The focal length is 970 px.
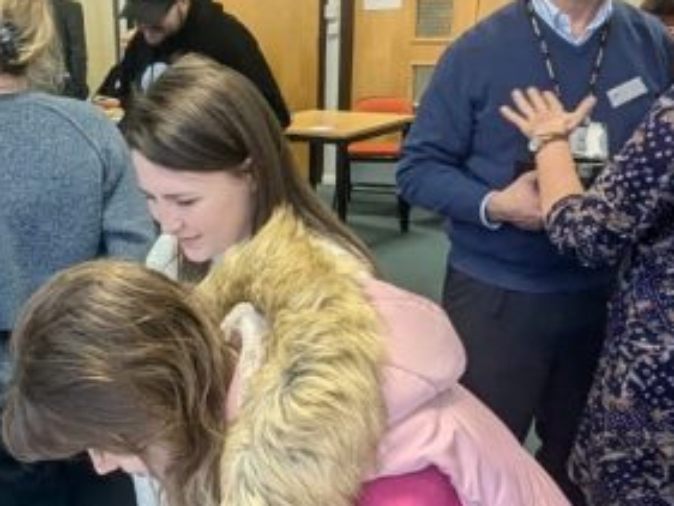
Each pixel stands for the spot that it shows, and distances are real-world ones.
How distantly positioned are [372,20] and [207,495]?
6185mm

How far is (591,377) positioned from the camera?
6.41 ft

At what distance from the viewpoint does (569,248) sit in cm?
152

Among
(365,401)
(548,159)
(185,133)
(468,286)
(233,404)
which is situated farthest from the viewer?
(468,286)

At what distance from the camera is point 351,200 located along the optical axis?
674cm

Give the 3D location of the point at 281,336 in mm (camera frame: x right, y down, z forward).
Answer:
(-46, 70, 810)

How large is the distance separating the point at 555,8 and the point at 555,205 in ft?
1.59

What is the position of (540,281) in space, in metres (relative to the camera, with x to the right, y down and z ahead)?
(0.38, 0.06, 1.88)

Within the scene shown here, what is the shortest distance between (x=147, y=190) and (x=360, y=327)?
2.21 ft

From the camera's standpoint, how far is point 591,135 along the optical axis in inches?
71.3

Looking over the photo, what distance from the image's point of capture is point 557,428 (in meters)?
1.97

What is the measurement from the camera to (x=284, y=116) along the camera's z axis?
379 cm

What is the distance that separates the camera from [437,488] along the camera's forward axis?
0.76 metres

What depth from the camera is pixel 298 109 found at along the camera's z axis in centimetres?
730

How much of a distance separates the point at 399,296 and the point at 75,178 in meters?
0.92

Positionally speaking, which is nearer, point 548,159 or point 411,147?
point 548,159

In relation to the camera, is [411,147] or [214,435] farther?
[411,147]

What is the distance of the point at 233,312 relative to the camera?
3.07 feet

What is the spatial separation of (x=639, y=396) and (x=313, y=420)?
3.08 feet

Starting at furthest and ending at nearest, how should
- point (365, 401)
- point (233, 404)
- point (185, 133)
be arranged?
point (185, 133)
point (233, 404)
point (365, 401)

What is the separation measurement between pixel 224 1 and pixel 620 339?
21.3 ft

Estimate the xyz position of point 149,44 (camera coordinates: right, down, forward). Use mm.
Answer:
(-648, -719, 3371)

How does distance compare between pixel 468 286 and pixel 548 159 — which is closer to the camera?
pixel 548 159
